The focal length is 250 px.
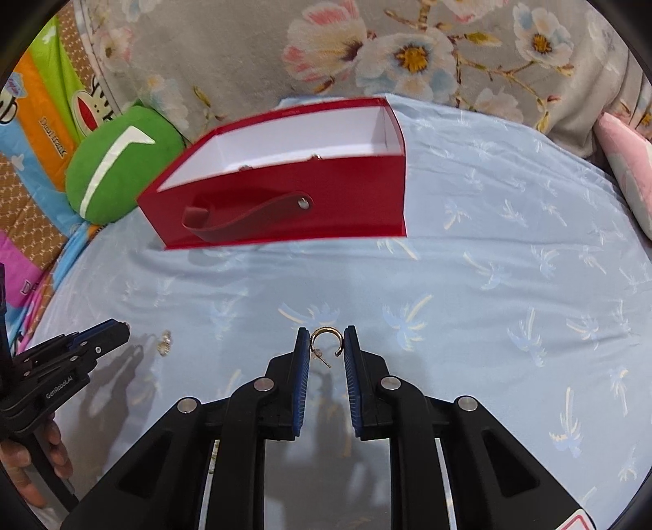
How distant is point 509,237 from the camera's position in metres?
0.23

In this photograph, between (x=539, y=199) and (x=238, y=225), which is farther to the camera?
(x=539, y=199)

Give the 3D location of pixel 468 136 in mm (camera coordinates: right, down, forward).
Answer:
(257, -251, 358)

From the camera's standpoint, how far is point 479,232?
238 millimetres

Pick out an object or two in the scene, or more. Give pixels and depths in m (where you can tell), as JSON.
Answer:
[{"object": "small earring", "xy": [164, 341], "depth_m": 0.206}, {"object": "box", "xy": [314, 157]}]

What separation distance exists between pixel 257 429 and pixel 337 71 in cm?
57.1

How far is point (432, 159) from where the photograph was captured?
0.35 metres

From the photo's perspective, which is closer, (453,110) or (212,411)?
(212,411)

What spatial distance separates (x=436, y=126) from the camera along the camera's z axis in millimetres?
383

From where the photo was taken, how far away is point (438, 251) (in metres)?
0.23

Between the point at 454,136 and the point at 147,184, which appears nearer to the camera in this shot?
the point at 454,136

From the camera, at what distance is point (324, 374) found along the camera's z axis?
170 mm

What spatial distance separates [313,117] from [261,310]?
343 millimetres

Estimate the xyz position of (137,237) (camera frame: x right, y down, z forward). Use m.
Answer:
(-0.349, -0.067, 0.364)

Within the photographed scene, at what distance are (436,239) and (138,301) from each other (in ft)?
1.17

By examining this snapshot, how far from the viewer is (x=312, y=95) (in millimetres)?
452

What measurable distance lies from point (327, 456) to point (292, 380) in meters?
0.10

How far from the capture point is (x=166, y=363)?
0.624 feet
